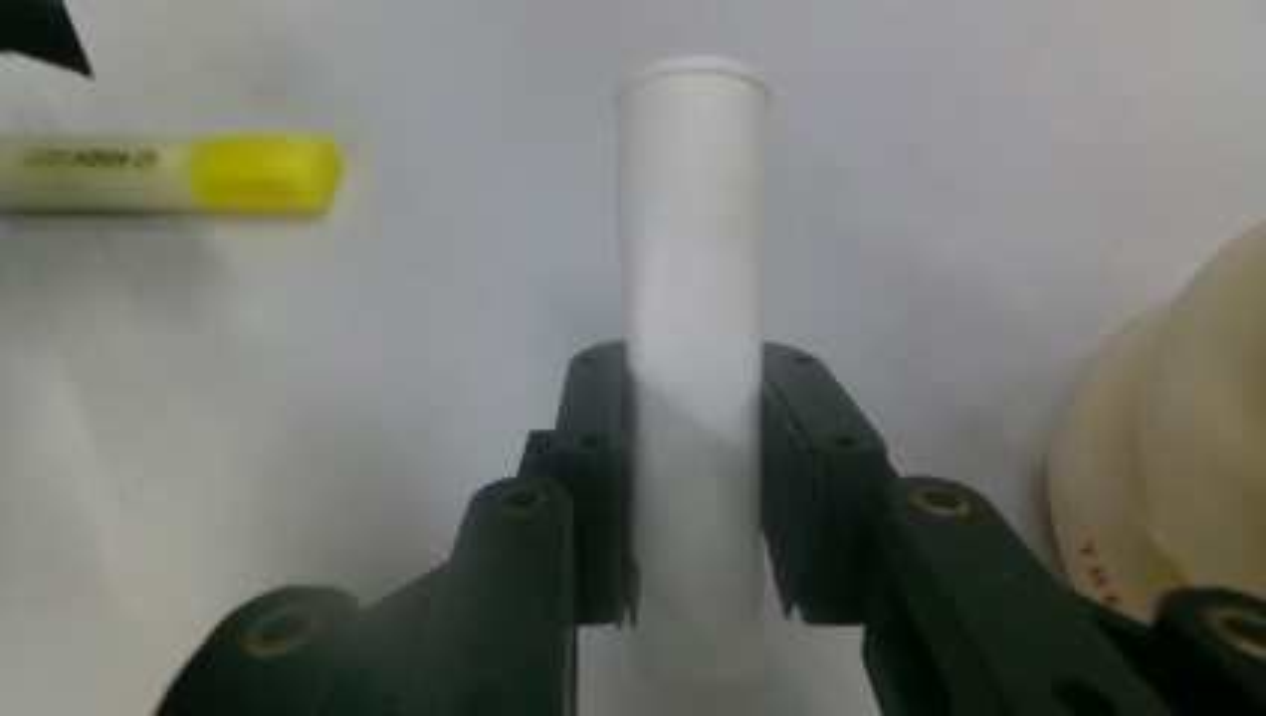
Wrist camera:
### What is the longest dimension of the white tube at (691, 99) (cm)?
8.2 centimeters

### I'm curious how wide the white tube at (691, 99) is. (Unit: cm)
1.6 centimeters

### How much is the distance from the yellow highlighter at (261, 171) to the white tube at (691, 99) (cm)?
16.4 centimeters

### Which object lies further away from the lens, the white tube at (691, 99) or the yellow highlighter at (261, 171)?
The yellow highlighter

